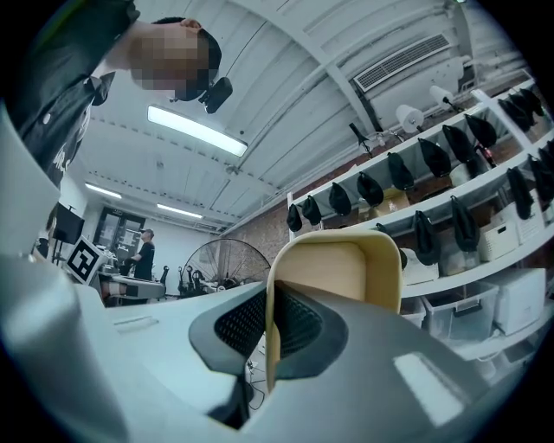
(1) Range to the container located at <346, 272> (m)?
Solution: 0.13 metres
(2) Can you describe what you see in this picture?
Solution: A gripper with dark fingers holds a pale yellow, open container in a white-ceilinged room, with a person leaning in at the upper left, another person in the background, and shelves of bins and hanging black objects on the right.
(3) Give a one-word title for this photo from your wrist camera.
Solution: Workshop
